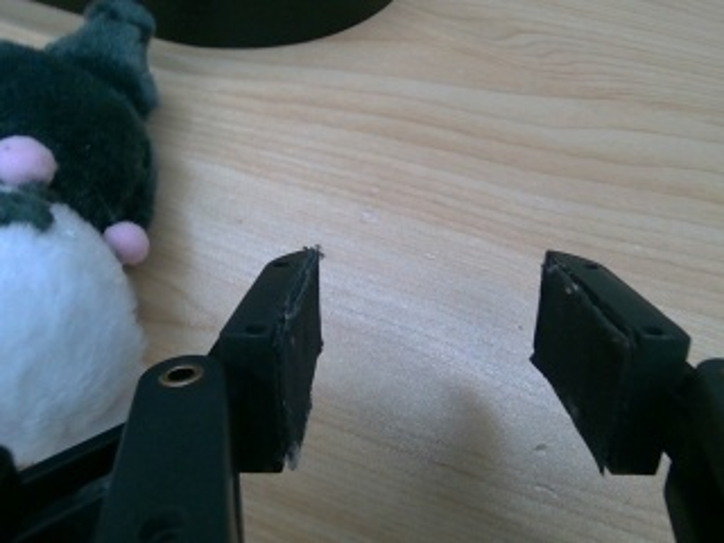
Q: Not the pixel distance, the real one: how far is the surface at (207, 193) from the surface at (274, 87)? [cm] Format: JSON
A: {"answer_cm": 5.1}
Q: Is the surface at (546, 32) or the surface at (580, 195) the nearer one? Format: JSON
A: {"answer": "surface at (580, 195)"}
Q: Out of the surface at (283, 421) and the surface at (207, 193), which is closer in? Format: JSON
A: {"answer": "surface at (283, 421)"}
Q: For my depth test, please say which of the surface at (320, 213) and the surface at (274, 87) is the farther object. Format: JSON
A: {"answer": "surface at (274, 87)"}
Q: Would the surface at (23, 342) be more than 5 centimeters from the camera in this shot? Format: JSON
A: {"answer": true}
